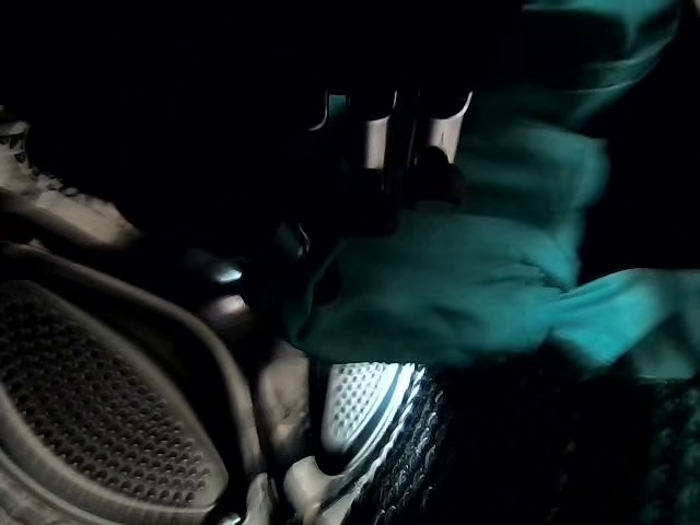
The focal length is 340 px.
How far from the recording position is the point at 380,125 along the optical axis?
74mm

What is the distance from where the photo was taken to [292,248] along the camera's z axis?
4.38 inches

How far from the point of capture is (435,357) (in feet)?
0.39

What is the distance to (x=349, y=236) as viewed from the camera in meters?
0.10

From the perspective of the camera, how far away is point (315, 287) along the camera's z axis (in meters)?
0.12

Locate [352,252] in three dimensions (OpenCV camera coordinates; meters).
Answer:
(0.006, -0.009, 0.109)

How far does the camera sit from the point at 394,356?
0.399 feet

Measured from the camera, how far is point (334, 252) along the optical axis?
10.7 cm

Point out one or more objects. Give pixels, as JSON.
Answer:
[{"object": "dark drum", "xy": [97, 438]}, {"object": "teal laundry", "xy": [459, 284]}]

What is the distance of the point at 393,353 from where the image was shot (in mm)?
121
